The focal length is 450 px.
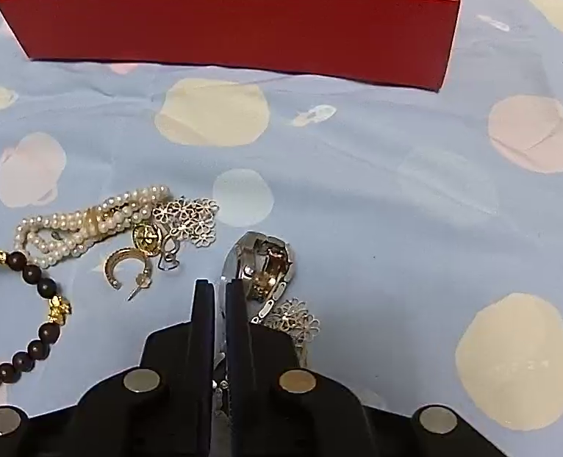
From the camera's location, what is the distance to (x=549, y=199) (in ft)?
0.53

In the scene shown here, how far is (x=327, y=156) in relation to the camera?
179mm

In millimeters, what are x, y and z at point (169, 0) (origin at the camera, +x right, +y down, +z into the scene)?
(-47, -100, 176)

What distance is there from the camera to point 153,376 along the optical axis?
0.270 ft

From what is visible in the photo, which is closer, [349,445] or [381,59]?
[349,445]

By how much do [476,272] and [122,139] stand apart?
15.7 cm

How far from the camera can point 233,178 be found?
17.7cm

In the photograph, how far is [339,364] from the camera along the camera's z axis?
5.55 inches

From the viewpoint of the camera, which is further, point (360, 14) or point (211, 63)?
point (211, 63)

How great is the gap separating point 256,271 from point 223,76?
10.4 cm

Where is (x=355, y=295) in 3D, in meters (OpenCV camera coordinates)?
(0.025, 0.023, 0.151)

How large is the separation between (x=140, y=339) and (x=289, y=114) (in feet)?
0.36

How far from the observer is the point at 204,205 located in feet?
0.57

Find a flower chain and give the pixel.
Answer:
(191, 222)

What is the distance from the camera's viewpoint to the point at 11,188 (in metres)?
0.18

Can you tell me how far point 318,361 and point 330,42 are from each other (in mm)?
128

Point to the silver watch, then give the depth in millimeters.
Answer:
[263,268], 151 millimeters

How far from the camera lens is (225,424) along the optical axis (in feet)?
0.45

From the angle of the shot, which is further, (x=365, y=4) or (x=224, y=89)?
(x=224, y=89)
